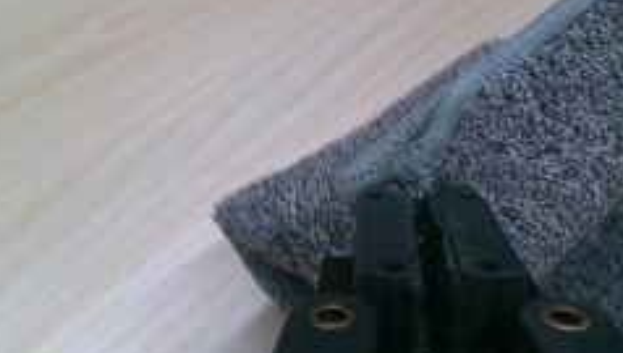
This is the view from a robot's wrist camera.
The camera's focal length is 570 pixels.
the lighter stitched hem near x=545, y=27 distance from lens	11cm
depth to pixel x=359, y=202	9cm
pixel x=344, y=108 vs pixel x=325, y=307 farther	pixel x=344, y=108
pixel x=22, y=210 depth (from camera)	21cm
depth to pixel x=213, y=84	25cm
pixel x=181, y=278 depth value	19cm
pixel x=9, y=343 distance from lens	18cm
